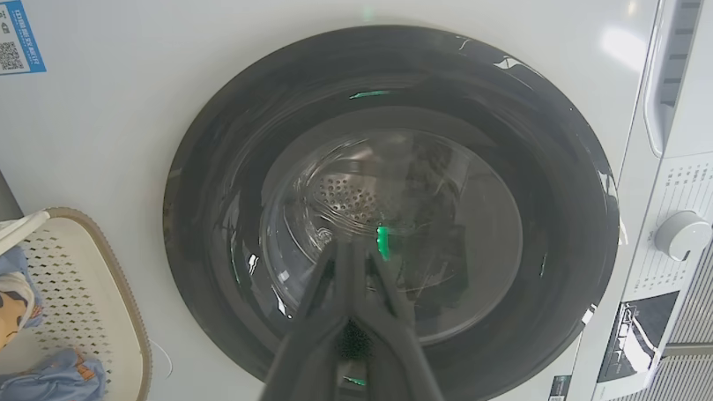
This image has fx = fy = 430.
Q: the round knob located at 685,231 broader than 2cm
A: Yes.
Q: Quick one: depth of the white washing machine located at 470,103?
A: ~40cm.
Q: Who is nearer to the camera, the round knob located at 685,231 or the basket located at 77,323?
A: The round knob.
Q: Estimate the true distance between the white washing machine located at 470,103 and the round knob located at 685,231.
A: ~28cm.
